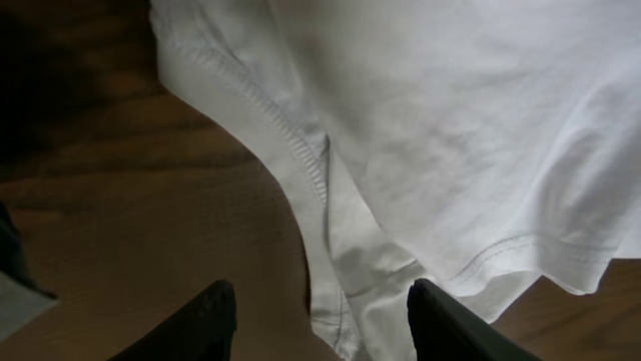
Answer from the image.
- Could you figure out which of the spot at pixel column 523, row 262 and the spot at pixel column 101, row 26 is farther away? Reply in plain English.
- The spot at pixel column 523, row 262 is more distant.
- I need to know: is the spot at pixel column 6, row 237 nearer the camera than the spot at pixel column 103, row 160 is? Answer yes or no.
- yes
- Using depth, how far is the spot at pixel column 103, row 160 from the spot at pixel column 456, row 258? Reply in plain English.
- Around 171 millimetres.
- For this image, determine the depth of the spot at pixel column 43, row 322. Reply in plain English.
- Roughly 180 millimetres.
